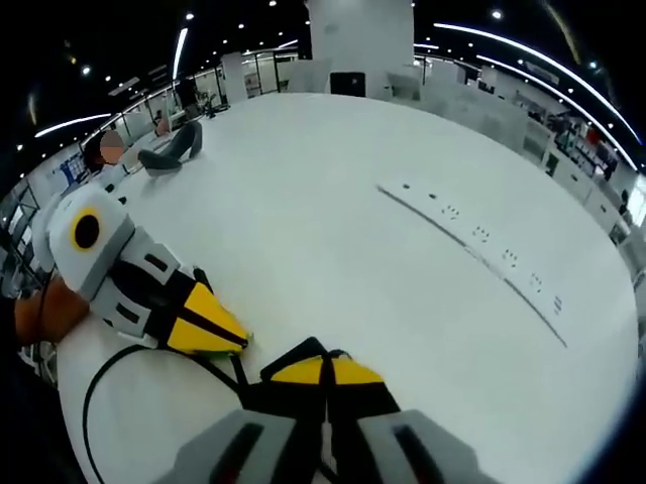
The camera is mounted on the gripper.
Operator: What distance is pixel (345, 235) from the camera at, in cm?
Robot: Depth: 19.9cm.
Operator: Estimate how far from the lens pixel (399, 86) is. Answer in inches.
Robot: It's roughly 64.4in from the lens.
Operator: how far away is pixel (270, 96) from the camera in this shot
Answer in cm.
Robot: Estimated at 113.1cm.
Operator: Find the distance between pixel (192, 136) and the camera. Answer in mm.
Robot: Looks like 378mm.
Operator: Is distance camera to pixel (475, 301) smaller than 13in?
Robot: yes
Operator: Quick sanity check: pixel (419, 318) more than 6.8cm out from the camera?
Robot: yes
